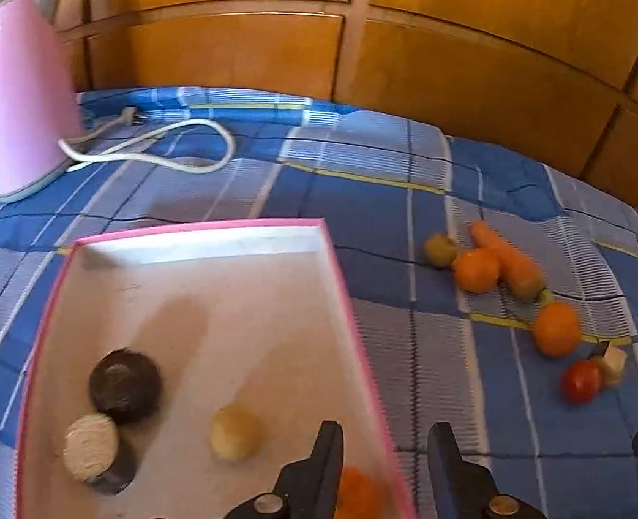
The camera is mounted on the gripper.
Report the depth value at the spot at (150, 192). Give it in centimeters. Format: JSON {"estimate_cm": 33.4}
Check whether the distance from the camera to the spot at (372, 204) exceeds 20 cm. Format: JSON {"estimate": true}
Need the farther of the spot at (146, 223) and the spot at (280, 345) from the camera. Format: JSON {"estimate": "spot at (146, 223)"}
What's the spatial distance between the spot at (146, 223) and the spot at (280, 345), in centimeters? Format: JSON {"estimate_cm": 17.2}
